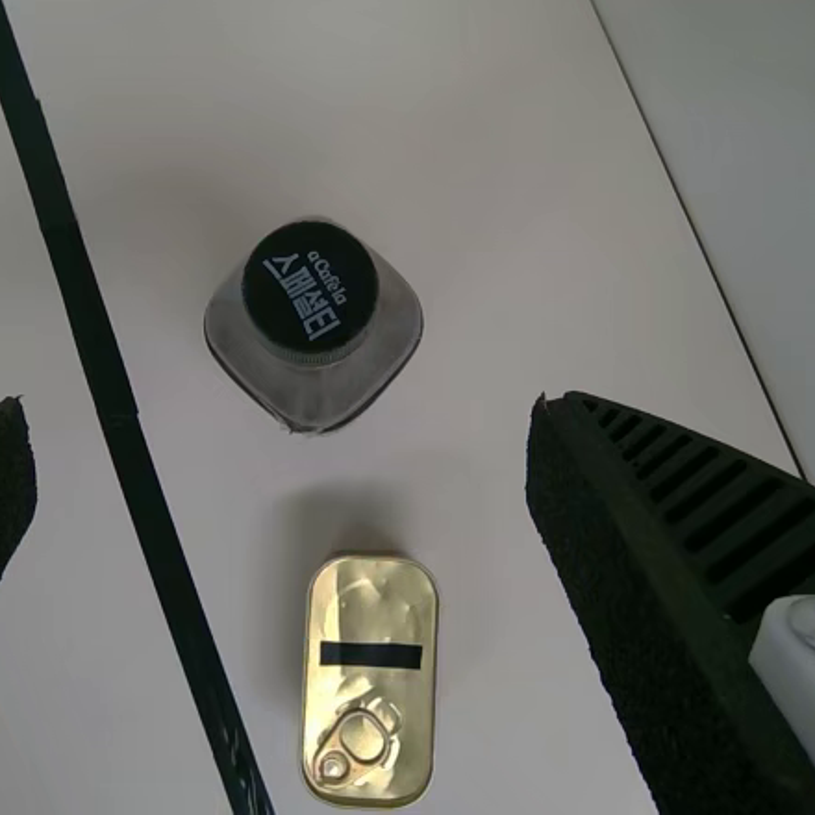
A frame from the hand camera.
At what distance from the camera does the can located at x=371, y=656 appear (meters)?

Estimated at 0.306 m.

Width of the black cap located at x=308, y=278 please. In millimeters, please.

37 mm or so.

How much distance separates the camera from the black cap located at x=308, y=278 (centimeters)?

It's about 20.5 cm away.

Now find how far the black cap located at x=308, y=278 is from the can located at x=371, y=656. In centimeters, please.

About 17.9 cm.

